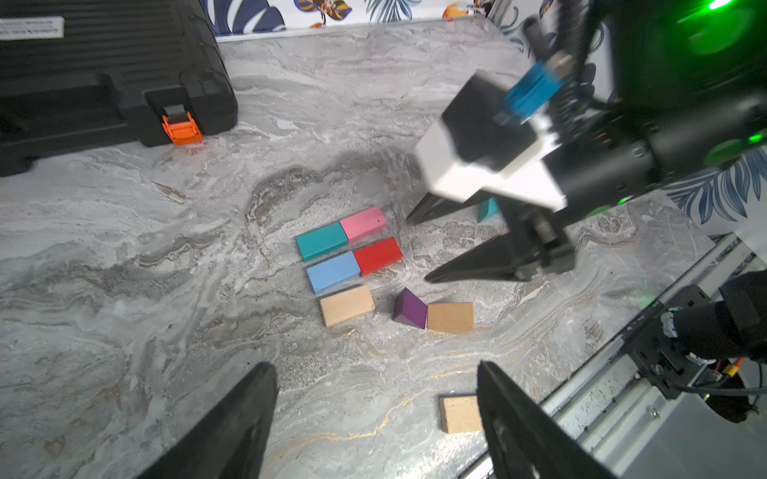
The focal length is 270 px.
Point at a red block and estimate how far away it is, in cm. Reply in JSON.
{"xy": [382, 253], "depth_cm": 34.7}
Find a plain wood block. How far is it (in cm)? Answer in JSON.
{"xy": [350, 303], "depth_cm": 31.1}
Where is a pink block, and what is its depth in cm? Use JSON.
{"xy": [363, 223], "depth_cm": 36.1}
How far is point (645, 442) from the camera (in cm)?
30.9
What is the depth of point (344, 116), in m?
0.466
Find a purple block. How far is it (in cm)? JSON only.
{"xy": [411, 310], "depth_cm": 31.5}
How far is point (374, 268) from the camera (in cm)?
33.6
